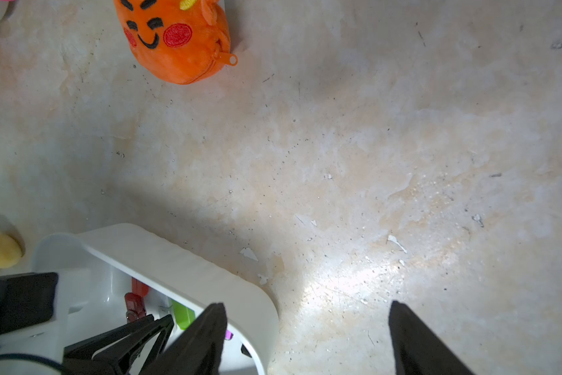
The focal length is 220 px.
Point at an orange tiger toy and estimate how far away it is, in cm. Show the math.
Position in the image: (174, 27)
Edge pixels: (129, 45), (226, 18)
Size in the image = sqrt((226 - 129)^2 + (45 - 18)^2) = 101 px
Real size: about 7.5 cm
Distance = focal length * real size / size in the image = 220 * 7.5 / 101 = 16.3 cm
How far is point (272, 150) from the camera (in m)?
0.205
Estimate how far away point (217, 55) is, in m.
0.168
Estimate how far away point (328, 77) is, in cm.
18.4
